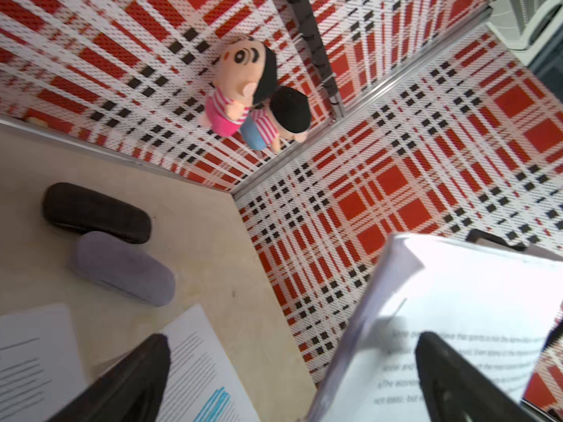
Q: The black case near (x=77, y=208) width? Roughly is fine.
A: 0.06 meters
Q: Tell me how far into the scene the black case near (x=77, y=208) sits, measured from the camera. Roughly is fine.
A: 0.37 meters
